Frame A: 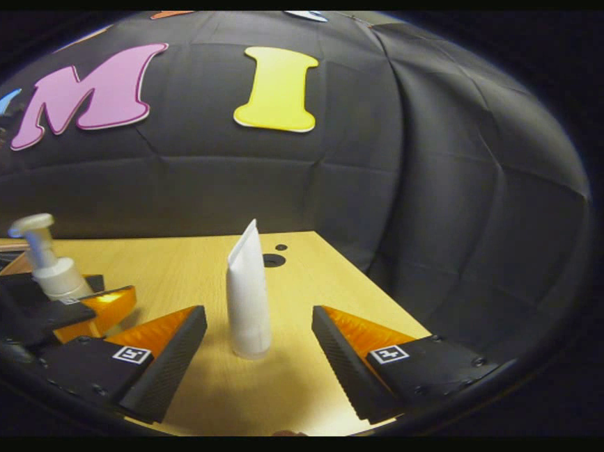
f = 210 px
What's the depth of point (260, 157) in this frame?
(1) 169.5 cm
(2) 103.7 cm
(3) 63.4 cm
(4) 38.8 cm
(4) 38.8 cm
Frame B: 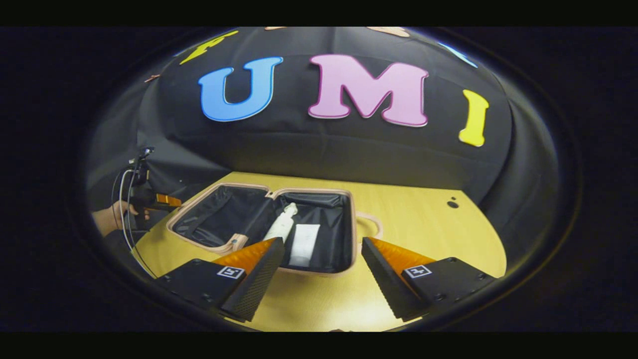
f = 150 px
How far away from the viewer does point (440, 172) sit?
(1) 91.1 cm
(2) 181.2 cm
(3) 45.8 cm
(3) 45.8 cm
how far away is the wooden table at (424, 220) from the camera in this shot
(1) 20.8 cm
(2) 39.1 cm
(2) 39.1 cm
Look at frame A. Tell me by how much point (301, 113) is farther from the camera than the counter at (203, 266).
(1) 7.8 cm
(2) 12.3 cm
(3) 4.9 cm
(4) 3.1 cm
(3) 4.9 cm
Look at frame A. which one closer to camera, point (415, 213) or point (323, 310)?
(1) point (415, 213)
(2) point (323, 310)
(2) point (323, 310)
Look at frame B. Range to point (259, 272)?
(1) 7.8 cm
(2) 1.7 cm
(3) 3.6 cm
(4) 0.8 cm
(1) 7.8 cm
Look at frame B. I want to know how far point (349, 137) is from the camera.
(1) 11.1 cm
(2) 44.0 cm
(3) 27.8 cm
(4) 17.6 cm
(2) 44.0 cm
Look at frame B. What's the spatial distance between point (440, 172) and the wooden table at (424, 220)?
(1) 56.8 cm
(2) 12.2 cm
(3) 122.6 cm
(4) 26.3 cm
(4) 26.3 cm
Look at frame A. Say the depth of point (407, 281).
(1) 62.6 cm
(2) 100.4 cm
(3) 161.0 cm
(1) 62.6 cm
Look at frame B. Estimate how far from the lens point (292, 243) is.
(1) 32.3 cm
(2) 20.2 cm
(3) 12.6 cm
(1) 32.3 cm
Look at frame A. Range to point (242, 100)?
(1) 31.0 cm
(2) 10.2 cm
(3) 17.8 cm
(1) 31.0 cm
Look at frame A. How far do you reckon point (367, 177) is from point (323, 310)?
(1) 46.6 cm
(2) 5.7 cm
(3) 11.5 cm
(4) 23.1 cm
(1) 46.6 cm
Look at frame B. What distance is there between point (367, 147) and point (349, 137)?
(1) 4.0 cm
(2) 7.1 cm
(2) 7.1 cm
